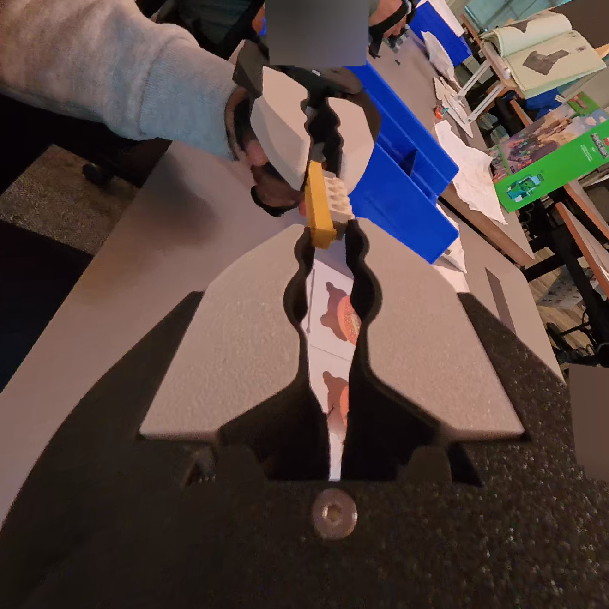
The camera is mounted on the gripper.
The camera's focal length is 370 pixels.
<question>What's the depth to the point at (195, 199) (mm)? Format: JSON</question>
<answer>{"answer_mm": 319}</answer>
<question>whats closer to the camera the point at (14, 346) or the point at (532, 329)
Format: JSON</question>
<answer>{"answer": "point at (14, 346)"}</answer>
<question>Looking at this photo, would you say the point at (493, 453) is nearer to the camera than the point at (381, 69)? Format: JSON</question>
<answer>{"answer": true}</answer>
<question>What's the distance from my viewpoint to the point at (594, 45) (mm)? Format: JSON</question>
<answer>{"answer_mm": 754}</answer>
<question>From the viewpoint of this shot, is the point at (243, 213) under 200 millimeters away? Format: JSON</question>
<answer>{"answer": false}</answer>
